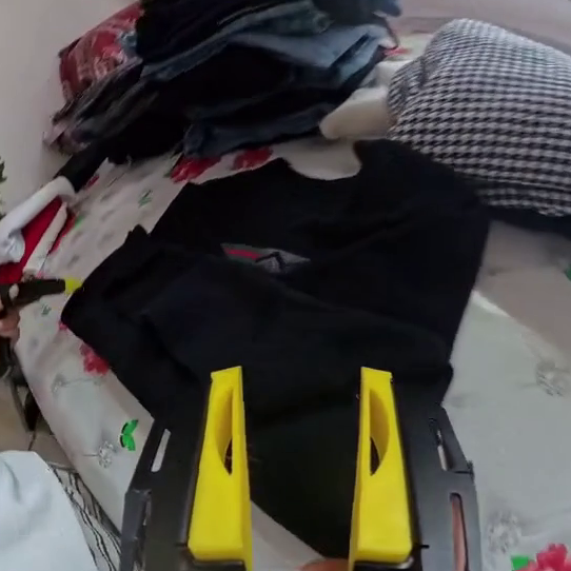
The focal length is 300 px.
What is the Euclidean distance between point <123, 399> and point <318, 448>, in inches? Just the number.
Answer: 9.5
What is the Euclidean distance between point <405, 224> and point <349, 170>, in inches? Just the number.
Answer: 7.5
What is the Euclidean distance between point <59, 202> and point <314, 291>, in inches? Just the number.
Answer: 35.3
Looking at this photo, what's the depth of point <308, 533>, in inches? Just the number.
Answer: 6.3
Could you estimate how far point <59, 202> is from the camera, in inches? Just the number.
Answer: 29.7
